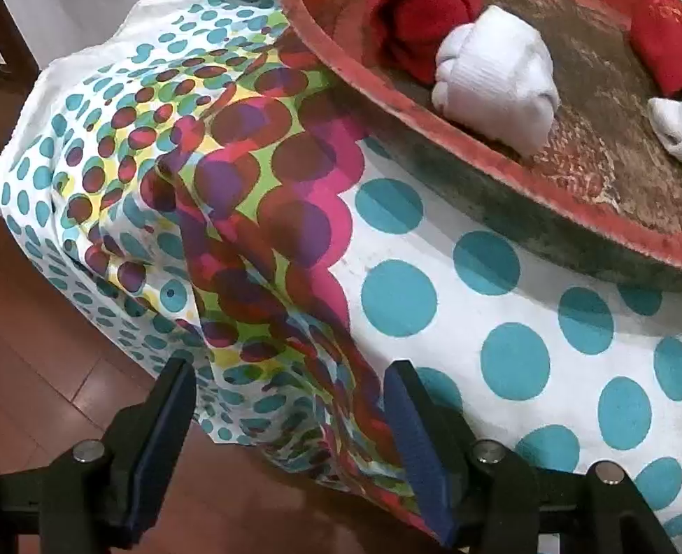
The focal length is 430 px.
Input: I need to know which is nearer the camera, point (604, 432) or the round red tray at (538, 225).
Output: Point (604, 432).
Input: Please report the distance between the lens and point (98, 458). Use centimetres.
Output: 6.8 centimetres.
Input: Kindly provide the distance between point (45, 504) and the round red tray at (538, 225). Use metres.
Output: 0.161 metres.
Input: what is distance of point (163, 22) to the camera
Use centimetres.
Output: 46.9 centimetres.
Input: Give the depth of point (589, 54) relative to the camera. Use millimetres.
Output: 210 millimetres.
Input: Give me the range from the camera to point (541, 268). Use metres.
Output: 0.138 metres.
